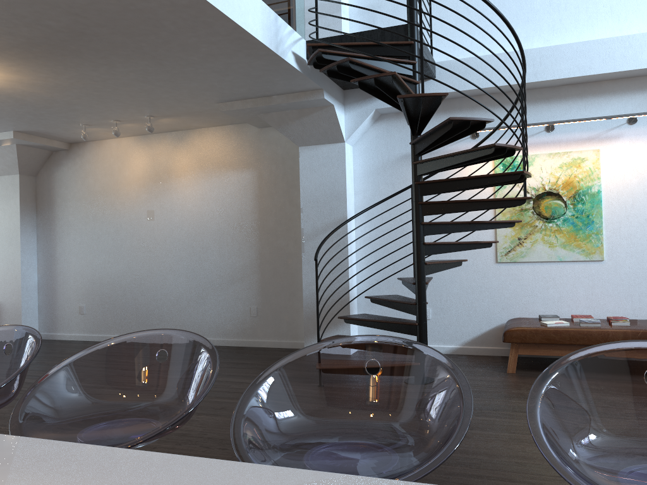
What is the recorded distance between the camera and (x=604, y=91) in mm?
6020

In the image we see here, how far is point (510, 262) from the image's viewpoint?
6335mm

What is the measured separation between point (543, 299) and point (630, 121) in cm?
209

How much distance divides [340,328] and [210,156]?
2.99 m

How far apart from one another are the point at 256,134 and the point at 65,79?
2.57 meters

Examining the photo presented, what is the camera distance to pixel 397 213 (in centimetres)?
679

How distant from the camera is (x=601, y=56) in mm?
5760

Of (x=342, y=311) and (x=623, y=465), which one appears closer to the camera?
(x=623, y=465)

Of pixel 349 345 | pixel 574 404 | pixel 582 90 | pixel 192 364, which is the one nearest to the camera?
pixel 574 404

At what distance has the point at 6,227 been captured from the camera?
338 inches

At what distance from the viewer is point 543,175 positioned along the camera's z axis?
20.4 ft

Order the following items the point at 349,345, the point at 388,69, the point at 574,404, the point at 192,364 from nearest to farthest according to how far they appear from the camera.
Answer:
the point at 574,404 < the point at 349,345 < the point at 192,364 < the point at 388,69

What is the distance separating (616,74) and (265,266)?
4617mm

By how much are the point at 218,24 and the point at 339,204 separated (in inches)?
115

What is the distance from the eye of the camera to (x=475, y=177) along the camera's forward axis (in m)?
4.83

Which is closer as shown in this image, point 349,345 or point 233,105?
point 349,345

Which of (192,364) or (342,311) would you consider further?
(342,311)

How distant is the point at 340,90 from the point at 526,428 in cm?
430

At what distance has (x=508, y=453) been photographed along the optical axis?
3.35m

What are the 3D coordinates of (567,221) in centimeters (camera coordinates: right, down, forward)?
(266, -22, 613)

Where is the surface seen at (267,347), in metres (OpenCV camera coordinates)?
(-0.73, 1.37, 7.36)

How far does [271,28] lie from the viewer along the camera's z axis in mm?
4837

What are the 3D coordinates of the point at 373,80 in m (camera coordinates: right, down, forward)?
(0.40, -1.28, 4.43)
